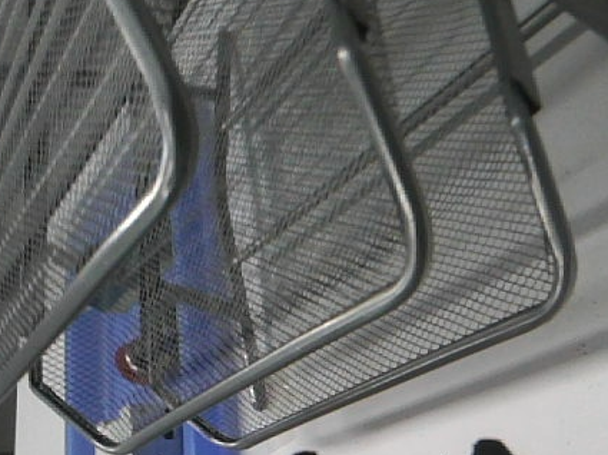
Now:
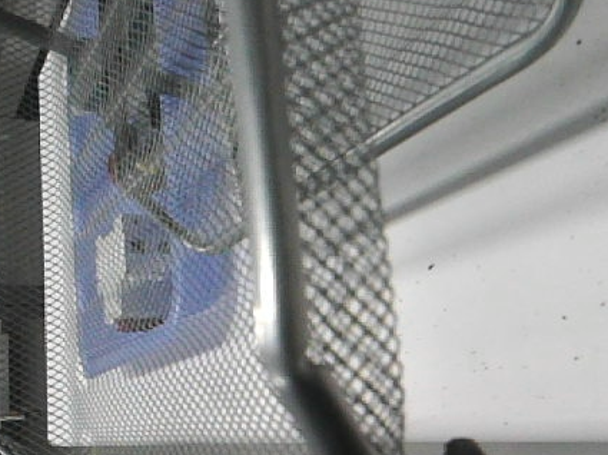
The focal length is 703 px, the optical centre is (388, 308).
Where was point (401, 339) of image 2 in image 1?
out of view
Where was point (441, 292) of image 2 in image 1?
out of view
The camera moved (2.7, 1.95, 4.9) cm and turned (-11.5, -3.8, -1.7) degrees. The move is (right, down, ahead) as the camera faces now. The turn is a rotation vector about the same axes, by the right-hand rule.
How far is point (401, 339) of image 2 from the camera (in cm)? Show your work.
Same point in image 1: out of view, so can't triangulate
Depth by eye ~ 26.4 cm
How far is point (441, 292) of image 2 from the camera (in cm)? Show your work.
Same point in image 1: out of view, so can't triangulate
Depth by eye ~ 24.5 cm
